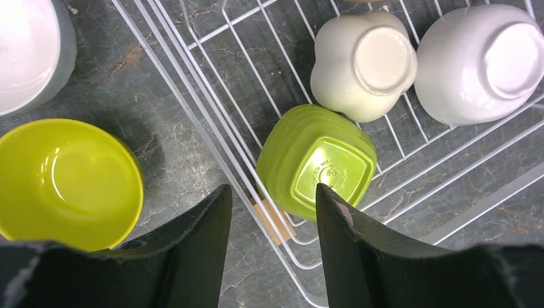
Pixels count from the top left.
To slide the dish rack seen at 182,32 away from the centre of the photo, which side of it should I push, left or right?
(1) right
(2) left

(1) right

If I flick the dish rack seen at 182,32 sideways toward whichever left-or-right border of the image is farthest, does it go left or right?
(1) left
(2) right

(2) right

